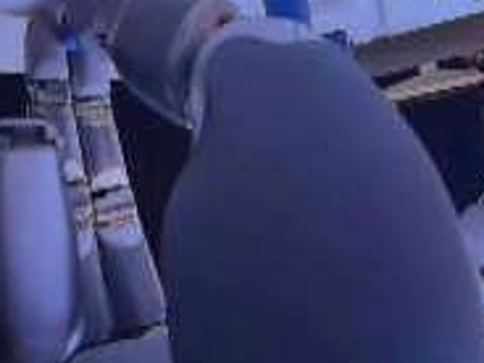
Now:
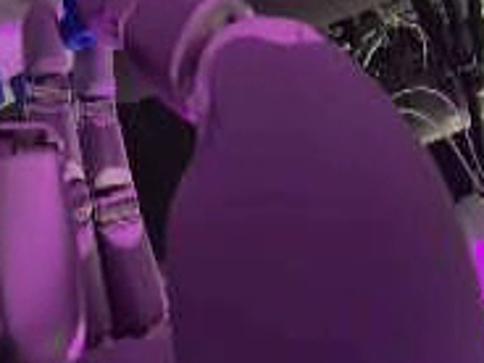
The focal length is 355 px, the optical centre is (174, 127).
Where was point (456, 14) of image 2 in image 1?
out of view
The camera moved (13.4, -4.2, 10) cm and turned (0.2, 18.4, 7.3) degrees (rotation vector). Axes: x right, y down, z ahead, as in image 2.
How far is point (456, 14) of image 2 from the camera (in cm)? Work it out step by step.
In image 1: out of view, so can't triangulate
Depth ≈ 46.3 cm
